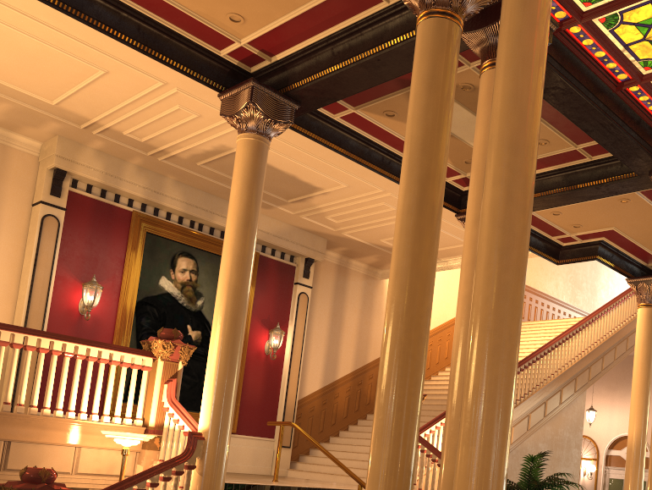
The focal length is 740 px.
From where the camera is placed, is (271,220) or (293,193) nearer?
(293,193)

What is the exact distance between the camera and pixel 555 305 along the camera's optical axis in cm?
2177

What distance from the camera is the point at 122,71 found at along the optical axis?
987 centimetres

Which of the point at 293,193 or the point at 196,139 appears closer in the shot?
the point at 196,139

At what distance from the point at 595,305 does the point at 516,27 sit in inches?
784

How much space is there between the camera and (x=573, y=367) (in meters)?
15.1

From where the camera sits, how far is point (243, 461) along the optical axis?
44.7ft

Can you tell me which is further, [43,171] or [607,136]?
[43,171]

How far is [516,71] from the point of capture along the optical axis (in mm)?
5208

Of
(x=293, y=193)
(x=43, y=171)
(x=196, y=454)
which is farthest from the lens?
(x=293, y=193)

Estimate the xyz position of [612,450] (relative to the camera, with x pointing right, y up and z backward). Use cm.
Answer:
(821, -573, -1956)

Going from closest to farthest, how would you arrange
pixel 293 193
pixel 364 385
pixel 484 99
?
pixel 484 99 < pixel 293 193 < pixel 364 385

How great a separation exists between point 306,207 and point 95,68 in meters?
4.68

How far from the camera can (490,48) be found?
6610mm

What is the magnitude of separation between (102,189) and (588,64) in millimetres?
8076

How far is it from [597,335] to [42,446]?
12.0 meters

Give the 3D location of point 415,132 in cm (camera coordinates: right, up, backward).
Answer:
(67, 83, -579)

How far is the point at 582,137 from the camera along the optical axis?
9.33m

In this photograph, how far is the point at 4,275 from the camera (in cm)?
1182

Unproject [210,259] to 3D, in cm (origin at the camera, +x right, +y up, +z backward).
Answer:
(-207, -30, -1386)

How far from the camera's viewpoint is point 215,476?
7.66 metres

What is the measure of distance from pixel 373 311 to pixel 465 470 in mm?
12230

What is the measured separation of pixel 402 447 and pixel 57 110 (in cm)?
809
